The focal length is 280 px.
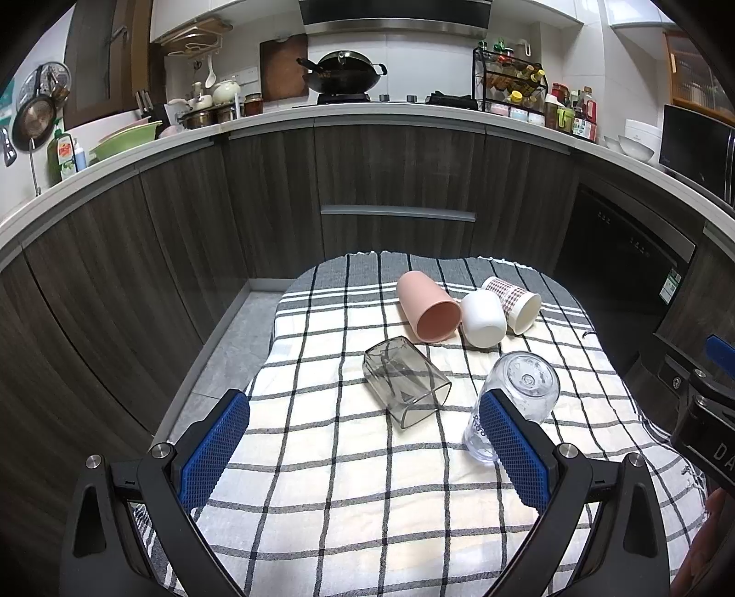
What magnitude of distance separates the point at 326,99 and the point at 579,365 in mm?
1216

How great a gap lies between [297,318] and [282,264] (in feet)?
2.723

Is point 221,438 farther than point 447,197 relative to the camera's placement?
No

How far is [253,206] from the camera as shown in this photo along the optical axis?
1037 millimetres

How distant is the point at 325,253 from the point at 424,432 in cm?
96.3

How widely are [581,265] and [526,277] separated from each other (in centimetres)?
54.0

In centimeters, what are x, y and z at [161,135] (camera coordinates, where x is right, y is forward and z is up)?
(-93.3, 85.3, 80.9)

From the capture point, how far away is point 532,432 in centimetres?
7.4

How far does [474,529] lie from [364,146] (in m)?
1.027

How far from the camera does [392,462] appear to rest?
0.883ft

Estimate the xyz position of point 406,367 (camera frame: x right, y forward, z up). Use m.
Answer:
(0.047, 0.307, -0.061)

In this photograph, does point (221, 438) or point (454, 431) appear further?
point (454, 431)

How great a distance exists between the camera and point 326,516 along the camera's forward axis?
219 millimetres

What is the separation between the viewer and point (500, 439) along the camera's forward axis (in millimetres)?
86

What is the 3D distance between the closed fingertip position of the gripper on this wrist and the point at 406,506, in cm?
19.0

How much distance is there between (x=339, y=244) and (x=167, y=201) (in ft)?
2.235

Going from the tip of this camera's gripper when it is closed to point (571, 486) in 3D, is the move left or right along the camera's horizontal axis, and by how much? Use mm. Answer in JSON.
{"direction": "right", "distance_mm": 55}

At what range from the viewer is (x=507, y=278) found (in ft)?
1.756

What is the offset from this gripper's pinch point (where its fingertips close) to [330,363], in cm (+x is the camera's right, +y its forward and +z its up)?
(-4.5, 24.7, -3.6)

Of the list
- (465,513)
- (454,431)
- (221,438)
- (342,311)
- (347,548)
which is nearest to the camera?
(221,438)

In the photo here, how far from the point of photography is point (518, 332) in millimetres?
405

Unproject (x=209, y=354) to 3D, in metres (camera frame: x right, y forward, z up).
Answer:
(-0.603, 0.976, -0.168)

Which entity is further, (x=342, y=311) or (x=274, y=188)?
(x=274, y=188)

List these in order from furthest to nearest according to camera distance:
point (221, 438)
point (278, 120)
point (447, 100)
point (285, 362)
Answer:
1. point (447, 100)
2. point (278, 120)
3. point (285, 362)
4. point (221, 438)

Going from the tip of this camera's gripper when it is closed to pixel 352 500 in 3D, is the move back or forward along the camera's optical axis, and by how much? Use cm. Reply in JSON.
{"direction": "forward", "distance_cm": 10.4}

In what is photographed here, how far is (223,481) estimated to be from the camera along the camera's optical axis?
23.6cm

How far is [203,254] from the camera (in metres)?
0.898
